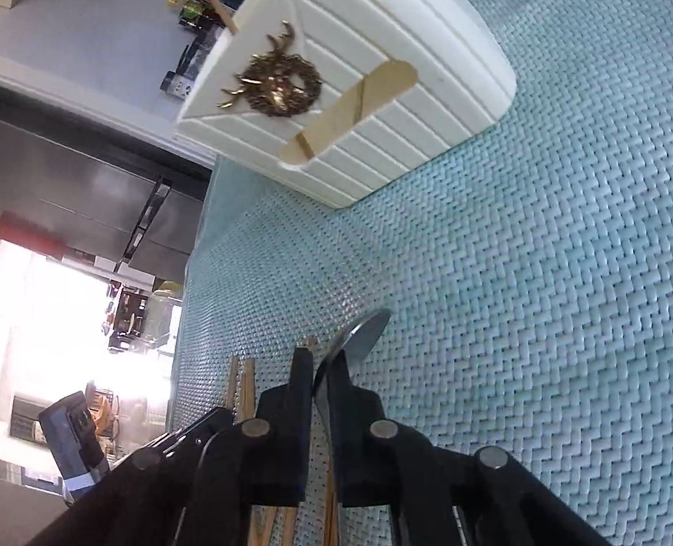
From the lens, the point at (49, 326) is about 430 centimeters away.
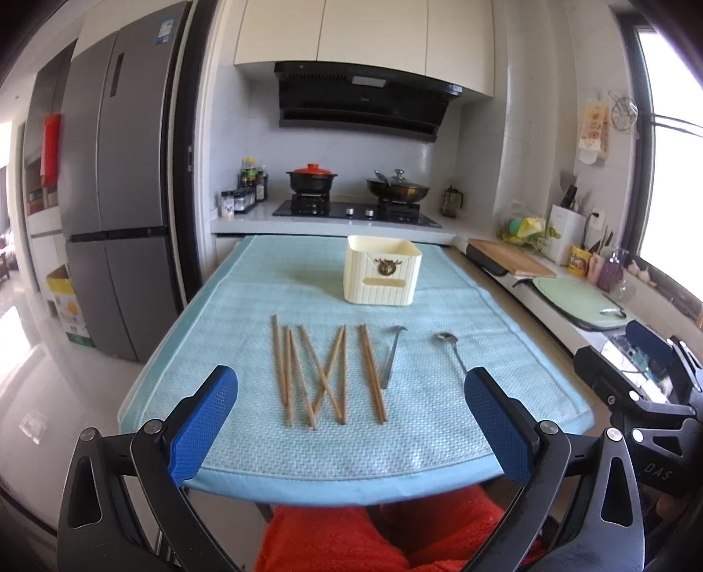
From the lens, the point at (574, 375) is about 42 centimeters away.
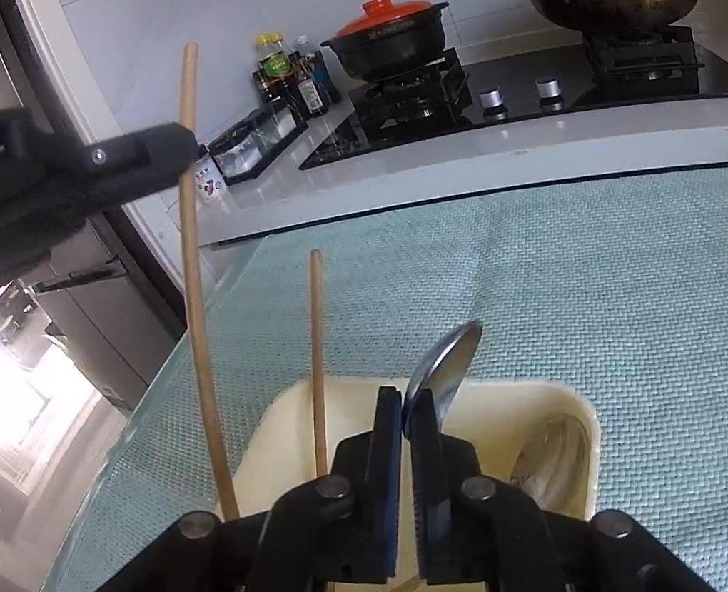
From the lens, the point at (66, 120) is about 59 centimeters away.
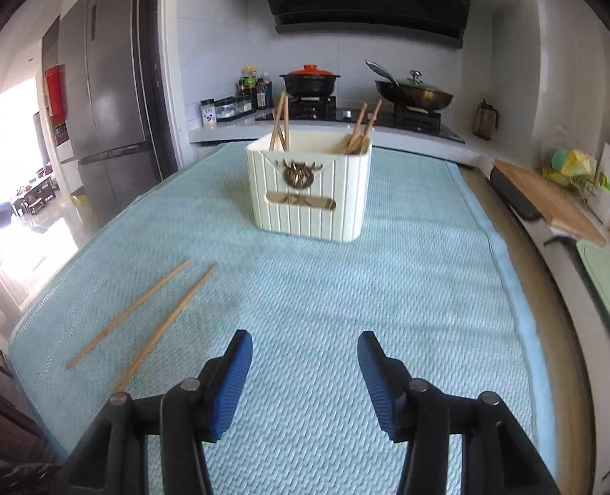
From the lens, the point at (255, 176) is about 33 centimeters away.
